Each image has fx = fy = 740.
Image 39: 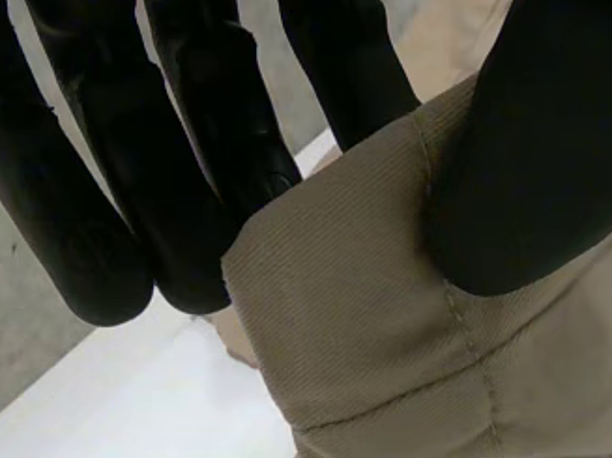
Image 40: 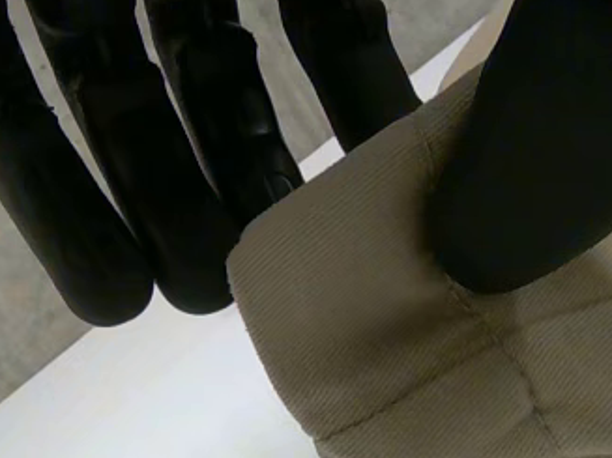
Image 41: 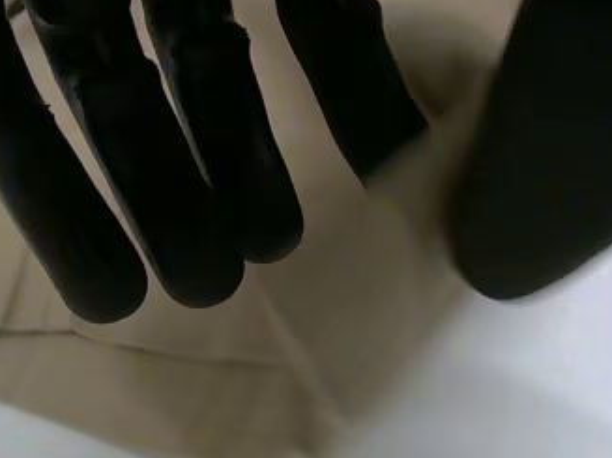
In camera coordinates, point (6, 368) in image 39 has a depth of six hundred twenty-nine millimetres.
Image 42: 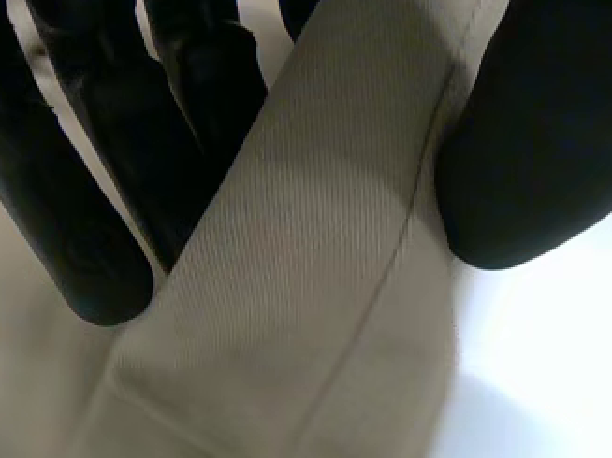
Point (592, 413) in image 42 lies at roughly one hundred seventy millimetres from the camera.
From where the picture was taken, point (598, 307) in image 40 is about one hundred twenty-five millimetres away.
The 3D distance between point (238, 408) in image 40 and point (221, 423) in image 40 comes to eleven millimetres.
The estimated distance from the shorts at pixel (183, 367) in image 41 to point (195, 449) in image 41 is twenty-six millimetres.
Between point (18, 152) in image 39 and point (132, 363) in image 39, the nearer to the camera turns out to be point (18, 152) in image 39.
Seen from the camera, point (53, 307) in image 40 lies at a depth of five hundred ninety-two millimetres.
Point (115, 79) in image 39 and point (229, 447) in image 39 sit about two hundred fifty-one millimetres from each other.
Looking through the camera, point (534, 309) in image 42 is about one hundred eighty-five millimetres away.
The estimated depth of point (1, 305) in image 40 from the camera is five hundred seventy-eight millimetres.
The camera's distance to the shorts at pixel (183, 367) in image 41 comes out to two hundred twenty-one millimetres.
